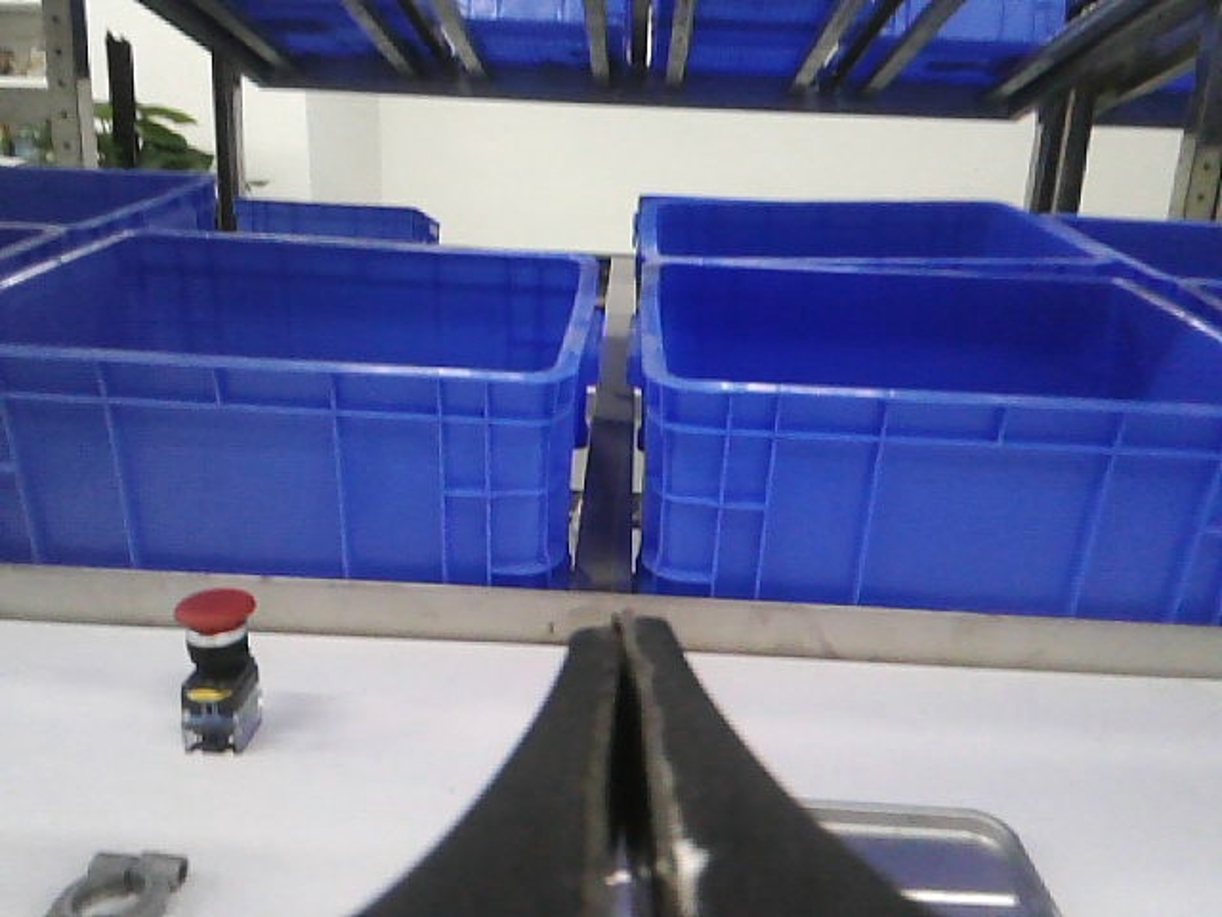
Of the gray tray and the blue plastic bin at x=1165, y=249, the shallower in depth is the gray tray.
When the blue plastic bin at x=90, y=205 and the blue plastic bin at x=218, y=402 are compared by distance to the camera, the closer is the blue plastic bin at x=218, y=402.
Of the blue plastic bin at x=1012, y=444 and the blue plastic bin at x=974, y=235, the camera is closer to the blue plastic bin at x=1012, y=444.
